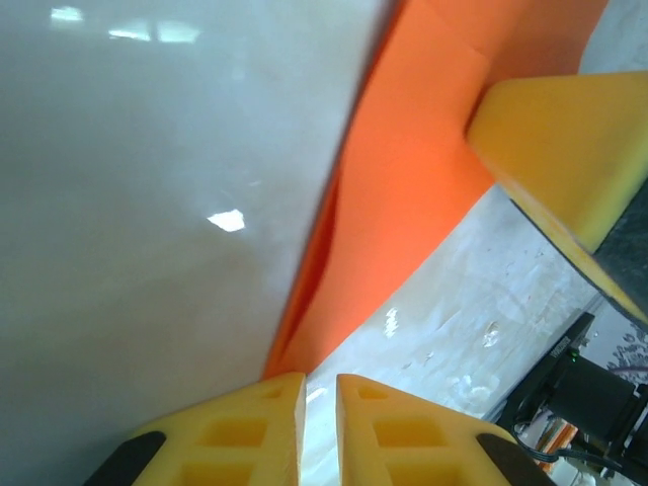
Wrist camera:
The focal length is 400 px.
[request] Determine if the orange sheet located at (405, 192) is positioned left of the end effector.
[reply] No
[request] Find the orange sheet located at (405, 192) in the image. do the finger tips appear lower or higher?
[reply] Lower
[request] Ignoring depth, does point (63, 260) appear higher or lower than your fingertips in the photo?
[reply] Higher
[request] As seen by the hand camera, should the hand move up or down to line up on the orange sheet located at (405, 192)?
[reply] Up
